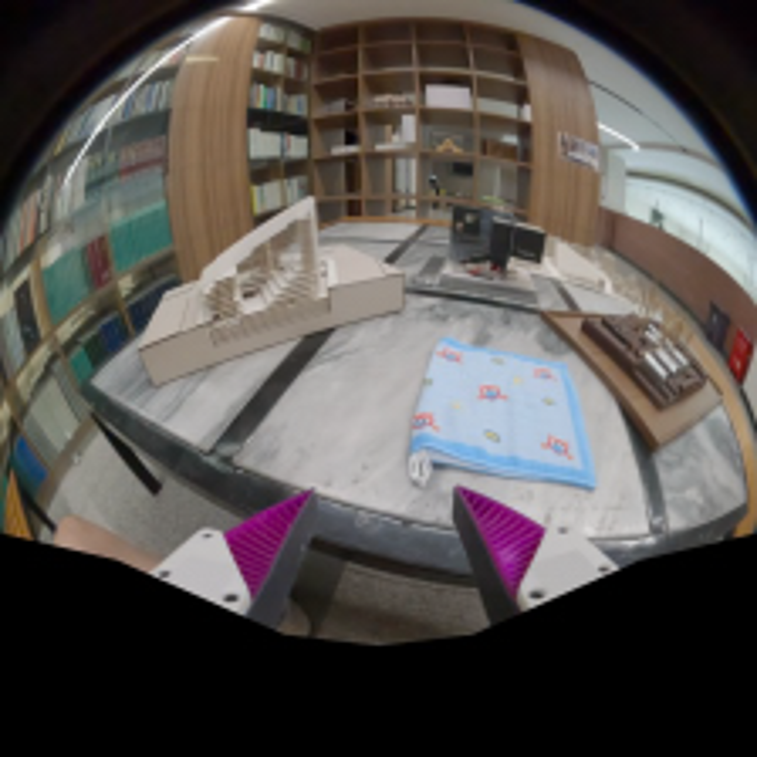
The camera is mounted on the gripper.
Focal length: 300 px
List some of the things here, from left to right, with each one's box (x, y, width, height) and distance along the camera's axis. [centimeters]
1. white architectural model: [139, 196, 267, 189]; 52.1 cm
2. light blue towel: [409, 338, 186, 152]; 38.4 cm
3. black box model: [449, 206, 65, 64]; 85.5 cm
4. black box model: [510, 223, 37, 41]; 68.6 cm

